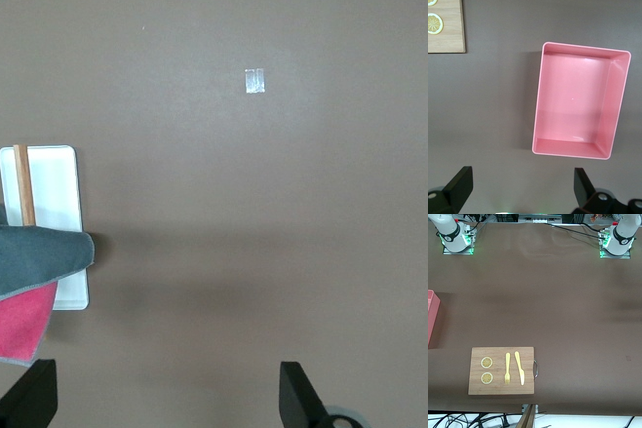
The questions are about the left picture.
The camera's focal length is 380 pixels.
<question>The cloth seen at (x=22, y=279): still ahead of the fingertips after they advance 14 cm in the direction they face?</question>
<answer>Yep.</answer>
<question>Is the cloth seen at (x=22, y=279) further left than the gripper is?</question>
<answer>Yep.</answer>
